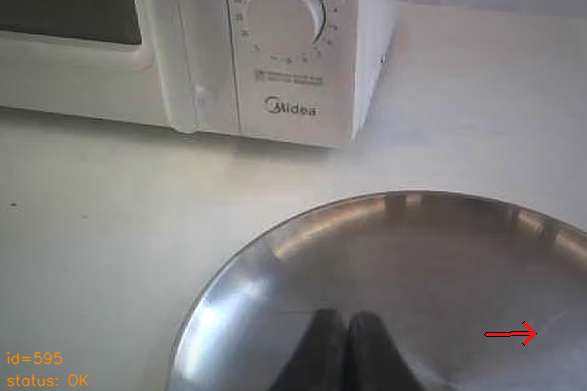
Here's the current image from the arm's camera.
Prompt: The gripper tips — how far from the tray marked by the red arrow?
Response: My estimate: 20.4 cm.

